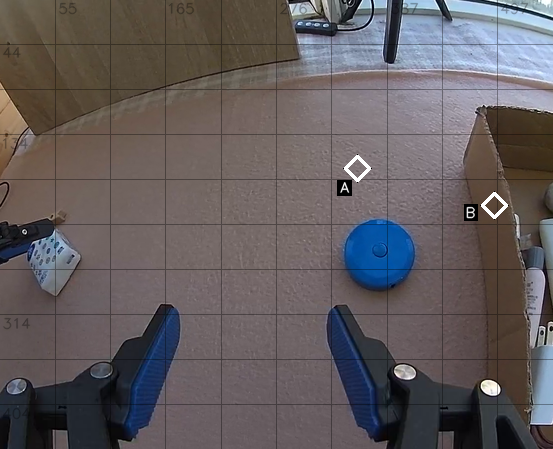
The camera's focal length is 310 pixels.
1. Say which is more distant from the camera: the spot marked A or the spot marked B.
spot marked A
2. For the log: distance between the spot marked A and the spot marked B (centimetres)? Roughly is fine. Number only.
12
